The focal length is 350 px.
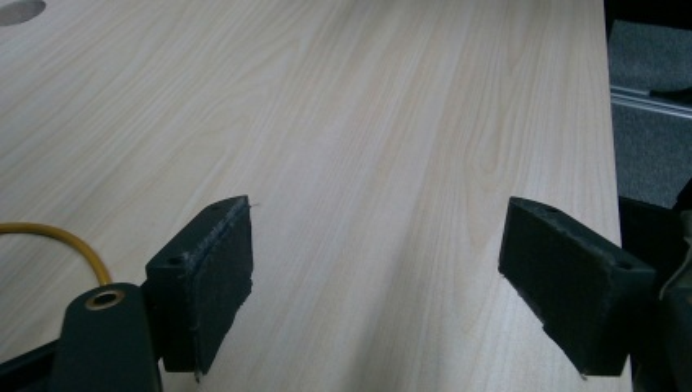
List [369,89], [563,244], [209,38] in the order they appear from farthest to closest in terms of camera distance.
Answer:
1. [209,38]
2. [369,89]
3. [563,244]

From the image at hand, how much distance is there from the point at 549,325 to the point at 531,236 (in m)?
0.020

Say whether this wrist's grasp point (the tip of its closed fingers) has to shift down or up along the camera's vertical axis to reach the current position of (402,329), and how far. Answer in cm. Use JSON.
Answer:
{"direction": "down", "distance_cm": 5.4}

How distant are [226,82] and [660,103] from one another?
5.010 ft

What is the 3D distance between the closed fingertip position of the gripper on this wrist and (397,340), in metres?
0.075

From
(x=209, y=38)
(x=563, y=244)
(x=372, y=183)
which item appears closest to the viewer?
(x=563, y=244)

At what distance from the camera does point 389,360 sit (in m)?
0.153

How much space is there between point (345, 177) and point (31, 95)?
249mm

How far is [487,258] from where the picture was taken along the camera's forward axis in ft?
0.584

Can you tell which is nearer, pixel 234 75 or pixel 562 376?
pixel 562 376

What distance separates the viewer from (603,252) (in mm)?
66

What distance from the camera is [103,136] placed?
0.236 metres

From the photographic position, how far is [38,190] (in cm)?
21.2

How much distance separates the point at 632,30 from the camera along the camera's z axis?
1467 mm

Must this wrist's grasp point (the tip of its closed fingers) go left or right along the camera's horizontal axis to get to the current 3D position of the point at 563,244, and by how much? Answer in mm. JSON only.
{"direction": "right", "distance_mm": 36}

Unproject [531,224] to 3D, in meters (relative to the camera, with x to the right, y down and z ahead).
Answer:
(0.044, 0.007, 0.084)

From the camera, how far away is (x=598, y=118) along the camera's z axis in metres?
0.232

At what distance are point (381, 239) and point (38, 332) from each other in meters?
0.169

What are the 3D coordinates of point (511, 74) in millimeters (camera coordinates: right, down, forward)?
(124, -90, 260)

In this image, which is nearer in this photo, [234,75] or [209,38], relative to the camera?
[234,75]

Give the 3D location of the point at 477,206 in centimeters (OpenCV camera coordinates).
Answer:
(7.4, 0.6, 19.6)

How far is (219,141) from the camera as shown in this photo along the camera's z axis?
230 millimetres

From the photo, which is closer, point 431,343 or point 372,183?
point 431,343

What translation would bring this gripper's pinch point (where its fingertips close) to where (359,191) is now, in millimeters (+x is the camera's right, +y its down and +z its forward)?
(-2, -9, 91)

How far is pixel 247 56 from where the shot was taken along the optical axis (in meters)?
0.282

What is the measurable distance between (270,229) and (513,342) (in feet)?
0.424

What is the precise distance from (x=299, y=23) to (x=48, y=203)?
229 millimetres
